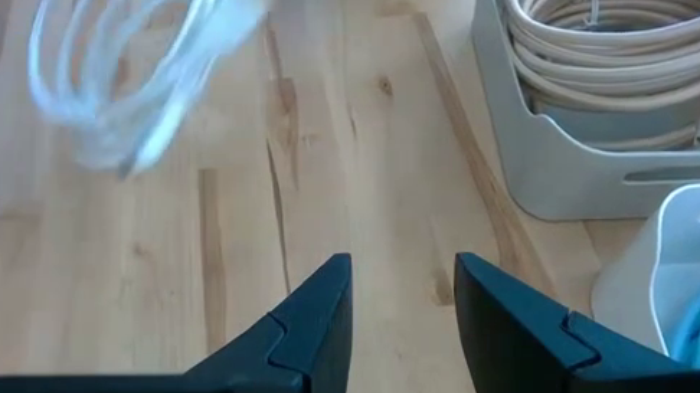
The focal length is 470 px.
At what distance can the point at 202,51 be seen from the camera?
34.3 cm

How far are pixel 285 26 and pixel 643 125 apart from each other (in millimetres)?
250

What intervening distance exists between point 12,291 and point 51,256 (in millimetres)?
25

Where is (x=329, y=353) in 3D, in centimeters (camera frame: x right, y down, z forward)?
(-0.3, 2.4, 7.3)

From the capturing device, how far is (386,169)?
0.969 ft

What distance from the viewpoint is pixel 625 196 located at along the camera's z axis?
0.24m

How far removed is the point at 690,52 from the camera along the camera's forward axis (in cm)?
20.6

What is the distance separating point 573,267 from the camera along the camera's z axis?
260mm

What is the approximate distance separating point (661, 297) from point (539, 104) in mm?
124

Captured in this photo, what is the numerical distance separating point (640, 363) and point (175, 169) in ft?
0.92

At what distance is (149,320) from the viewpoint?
251 millimetres

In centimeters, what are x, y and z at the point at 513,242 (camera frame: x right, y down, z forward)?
(9.6, 2.7, 26.9)

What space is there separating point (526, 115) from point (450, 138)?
7.3cm

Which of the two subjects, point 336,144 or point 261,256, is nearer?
point 261,256

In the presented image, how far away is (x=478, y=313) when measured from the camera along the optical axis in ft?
0.31

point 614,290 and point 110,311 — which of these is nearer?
point 614,290

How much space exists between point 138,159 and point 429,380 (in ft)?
0.72

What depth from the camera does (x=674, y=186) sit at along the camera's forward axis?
0.755 ft

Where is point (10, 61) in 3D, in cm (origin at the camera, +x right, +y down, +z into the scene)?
(-23.9, -9.5, 33.8)

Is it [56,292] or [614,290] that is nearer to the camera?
[614,290]

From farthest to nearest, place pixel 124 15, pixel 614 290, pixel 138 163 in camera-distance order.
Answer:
pixel 124 15 > pixel 138 163 > pixel 614 290

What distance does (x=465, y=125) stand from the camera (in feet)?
1.02

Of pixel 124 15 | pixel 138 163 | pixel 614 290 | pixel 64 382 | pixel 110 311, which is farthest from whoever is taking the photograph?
pixel 124 15
